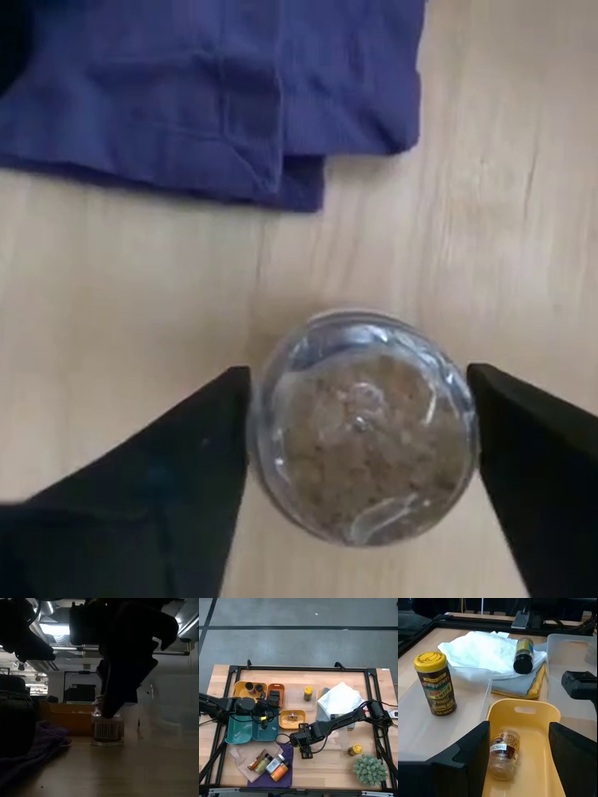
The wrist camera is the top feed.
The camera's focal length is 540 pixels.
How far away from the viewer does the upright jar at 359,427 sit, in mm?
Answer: about 90mm
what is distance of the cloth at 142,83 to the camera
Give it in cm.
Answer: about 12.9cm
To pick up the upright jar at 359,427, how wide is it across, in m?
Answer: about 0.040m
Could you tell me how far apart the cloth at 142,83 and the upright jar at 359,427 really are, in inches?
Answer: about 3.8in
